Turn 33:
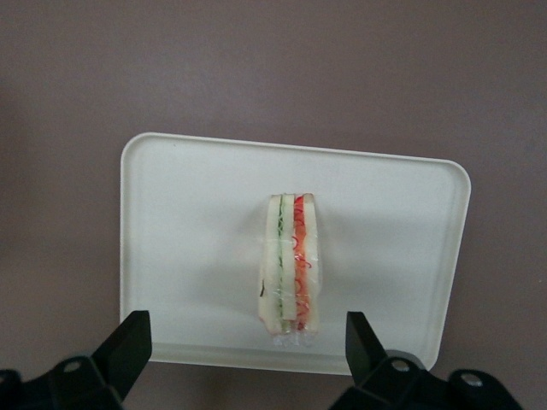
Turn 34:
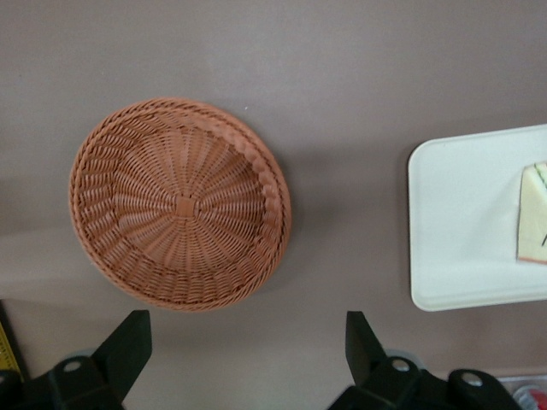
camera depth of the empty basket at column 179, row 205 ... 472 millimeters.
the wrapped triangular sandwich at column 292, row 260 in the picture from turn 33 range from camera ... 315 millimeters.
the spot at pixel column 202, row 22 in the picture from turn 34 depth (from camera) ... 413 millimeters.
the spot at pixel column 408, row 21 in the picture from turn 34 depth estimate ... 406 millimeters.
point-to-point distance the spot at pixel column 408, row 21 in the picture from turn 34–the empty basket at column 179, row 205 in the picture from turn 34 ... 382 millimeters.
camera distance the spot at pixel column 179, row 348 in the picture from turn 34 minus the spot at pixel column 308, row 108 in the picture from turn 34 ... 125 millimeters.
